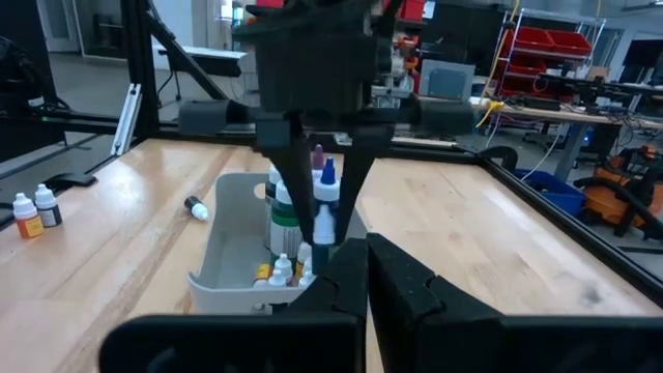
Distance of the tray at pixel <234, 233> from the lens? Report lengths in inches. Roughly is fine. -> 15 in
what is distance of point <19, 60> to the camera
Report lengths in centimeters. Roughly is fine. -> 62 cm
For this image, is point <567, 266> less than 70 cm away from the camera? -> Yes
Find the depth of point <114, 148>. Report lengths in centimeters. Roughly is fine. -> 59 cm
